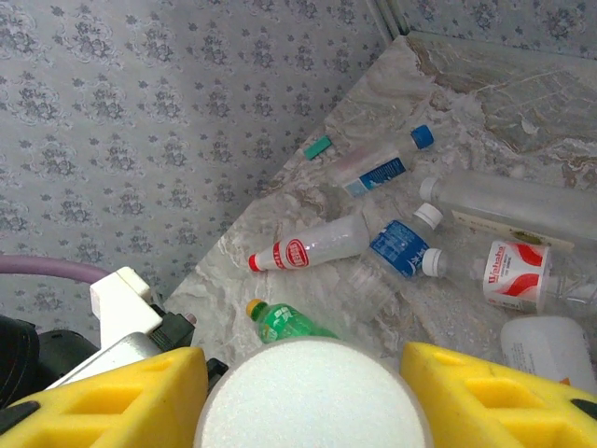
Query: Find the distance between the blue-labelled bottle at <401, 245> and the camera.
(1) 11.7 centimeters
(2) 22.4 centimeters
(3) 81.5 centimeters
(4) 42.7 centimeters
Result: (4) 42.7 centimeters
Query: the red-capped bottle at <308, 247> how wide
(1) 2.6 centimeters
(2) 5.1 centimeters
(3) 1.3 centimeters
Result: (2) 5.1 centimeters
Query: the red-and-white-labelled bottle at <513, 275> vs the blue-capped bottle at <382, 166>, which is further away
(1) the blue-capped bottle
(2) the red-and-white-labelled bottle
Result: (1) the blue-capped bottle
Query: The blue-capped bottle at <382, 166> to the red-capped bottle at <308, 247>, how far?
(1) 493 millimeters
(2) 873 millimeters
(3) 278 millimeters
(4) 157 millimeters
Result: (4) 157 millimeters
